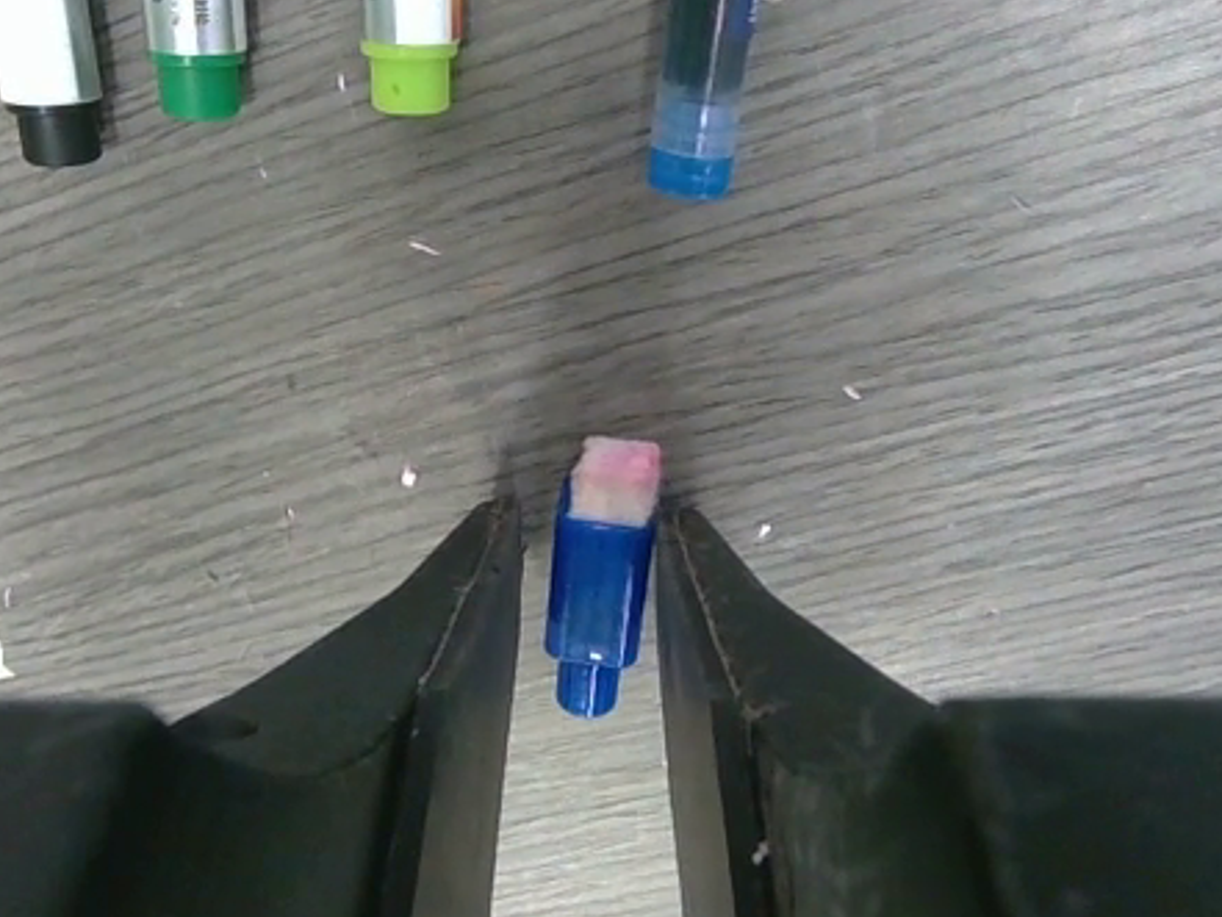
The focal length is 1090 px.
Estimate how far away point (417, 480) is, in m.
0.151
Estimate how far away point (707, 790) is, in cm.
8.3
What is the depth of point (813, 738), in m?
0.072
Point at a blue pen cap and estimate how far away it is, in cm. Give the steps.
Location: (597, 561)
Opposite edges: (550, 596), (641, 609)
Apparent size = sqrt((641 - 550)**2 + (609 - 596)**2) = 92 px
Actual size ~ 1.2 cm
Distance from the camera = focal length * actual size / apparent size = 1090 * 1.2 / 92 = 14.2 cm
